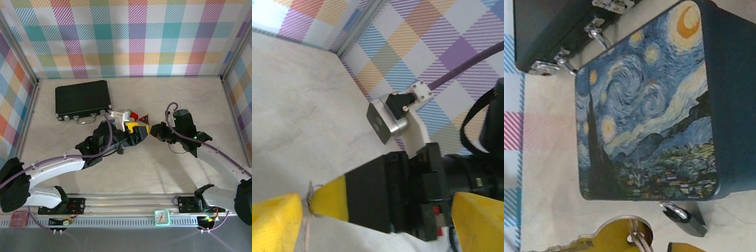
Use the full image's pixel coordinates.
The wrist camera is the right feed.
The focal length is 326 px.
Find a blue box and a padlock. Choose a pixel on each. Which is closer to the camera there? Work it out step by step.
Blue box: at (667, 100), depth ≈ 21.7 cm
Padlock: at (684, 219), depth ≈ 27.0 cm
Comparison: 21.7 < 27.0
Closer: blue box
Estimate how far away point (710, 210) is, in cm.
28.3
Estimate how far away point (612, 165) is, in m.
0.268
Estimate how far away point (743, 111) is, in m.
0.204
